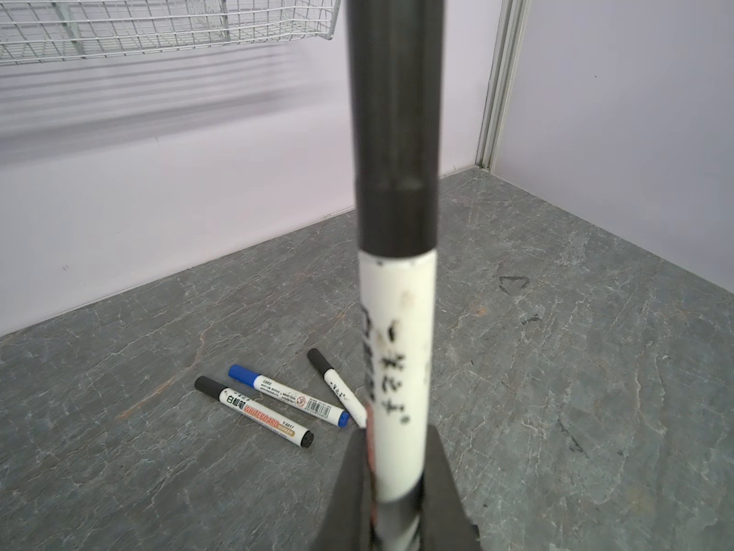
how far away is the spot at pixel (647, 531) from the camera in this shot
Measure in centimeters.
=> about 22.5 centimeters
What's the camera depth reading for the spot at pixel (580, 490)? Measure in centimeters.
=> about 24.7 centimeters
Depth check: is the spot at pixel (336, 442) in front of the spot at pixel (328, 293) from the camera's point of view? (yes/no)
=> yes
